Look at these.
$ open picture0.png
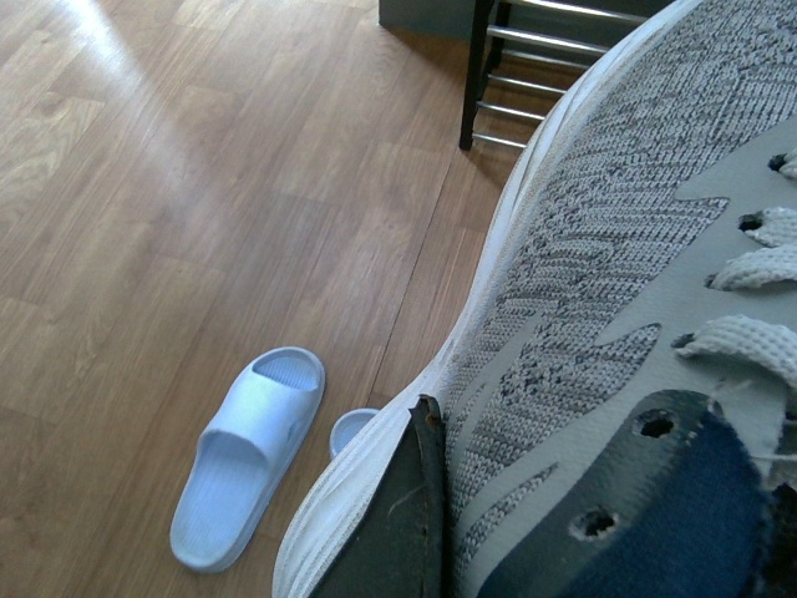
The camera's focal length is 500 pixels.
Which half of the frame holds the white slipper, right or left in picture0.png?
Left

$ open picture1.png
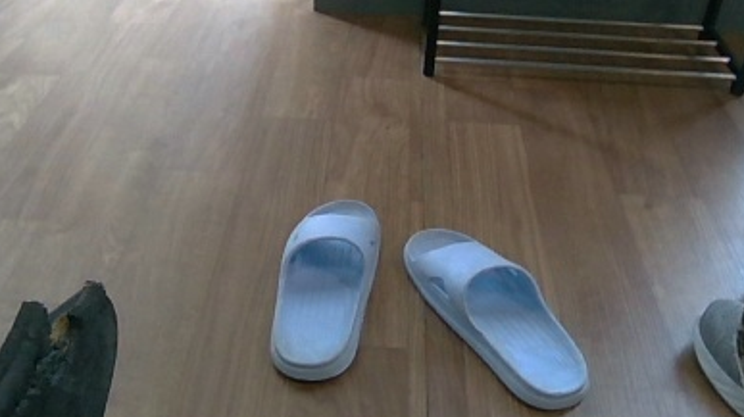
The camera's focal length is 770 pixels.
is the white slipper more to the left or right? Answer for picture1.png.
Right

